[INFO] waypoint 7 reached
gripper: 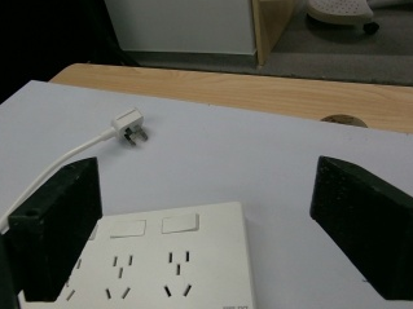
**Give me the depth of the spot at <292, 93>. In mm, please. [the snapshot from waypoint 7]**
366

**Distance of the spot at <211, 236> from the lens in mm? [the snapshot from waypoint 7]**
207

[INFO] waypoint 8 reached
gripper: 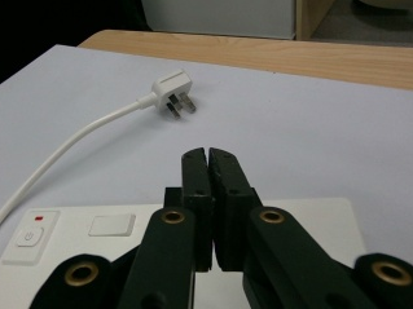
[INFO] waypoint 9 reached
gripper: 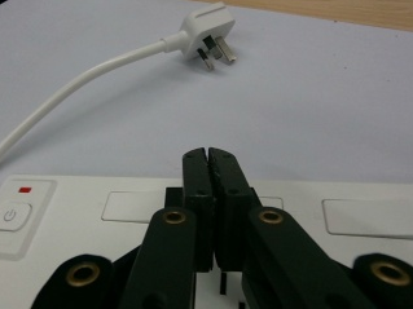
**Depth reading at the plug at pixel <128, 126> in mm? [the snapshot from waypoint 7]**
318

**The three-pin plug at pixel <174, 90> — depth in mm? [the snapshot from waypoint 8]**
251

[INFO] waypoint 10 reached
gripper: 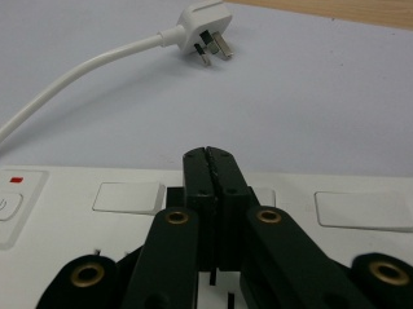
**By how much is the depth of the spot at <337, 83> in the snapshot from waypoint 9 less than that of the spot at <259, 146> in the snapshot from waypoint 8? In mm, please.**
39

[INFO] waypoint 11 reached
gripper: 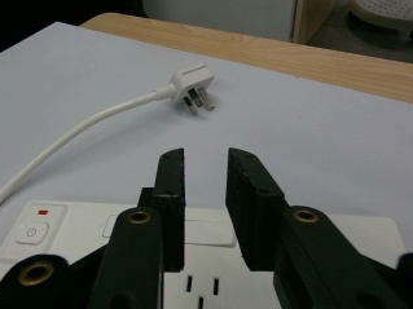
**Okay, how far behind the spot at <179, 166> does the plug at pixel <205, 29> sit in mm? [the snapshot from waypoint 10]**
38

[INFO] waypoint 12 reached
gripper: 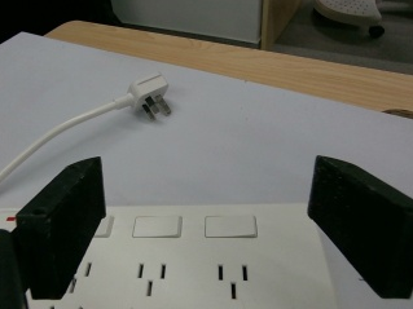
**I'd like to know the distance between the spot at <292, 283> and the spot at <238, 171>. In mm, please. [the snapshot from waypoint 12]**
96

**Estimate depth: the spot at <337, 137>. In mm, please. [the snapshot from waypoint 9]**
159

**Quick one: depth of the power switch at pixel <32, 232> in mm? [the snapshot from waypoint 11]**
156

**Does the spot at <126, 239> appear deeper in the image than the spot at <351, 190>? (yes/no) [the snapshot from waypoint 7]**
yes

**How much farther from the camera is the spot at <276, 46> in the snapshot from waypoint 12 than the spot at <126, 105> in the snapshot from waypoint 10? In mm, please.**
1253

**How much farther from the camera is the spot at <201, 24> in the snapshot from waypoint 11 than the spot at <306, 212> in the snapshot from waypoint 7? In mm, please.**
1223

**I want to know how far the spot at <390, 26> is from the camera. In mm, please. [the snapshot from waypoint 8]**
1329

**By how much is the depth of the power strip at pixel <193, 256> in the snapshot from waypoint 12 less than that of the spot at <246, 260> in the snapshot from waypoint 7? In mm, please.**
34

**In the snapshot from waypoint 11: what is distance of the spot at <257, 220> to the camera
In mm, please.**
77

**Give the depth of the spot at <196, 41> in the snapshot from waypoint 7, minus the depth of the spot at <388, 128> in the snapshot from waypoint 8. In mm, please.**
1271

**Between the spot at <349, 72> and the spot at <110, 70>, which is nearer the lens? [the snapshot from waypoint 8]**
spot at <349, 72>

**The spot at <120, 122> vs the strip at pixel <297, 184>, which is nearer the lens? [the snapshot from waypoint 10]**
strip at pixel <297, 184>

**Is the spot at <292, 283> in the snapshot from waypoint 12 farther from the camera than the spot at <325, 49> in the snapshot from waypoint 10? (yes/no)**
no

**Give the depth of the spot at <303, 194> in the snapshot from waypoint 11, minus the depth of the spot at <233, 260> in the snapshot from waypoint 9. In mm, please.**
112

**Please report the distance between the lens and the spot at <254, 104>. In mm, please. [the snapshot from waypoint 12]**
275

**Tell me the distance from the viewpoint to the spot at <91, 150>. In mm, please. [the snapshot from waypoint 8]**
264

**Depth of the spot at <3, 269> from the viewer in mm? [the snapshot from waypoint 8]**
165

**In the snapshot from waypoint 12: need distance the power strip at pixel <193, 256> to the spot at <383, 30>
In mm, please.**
1644

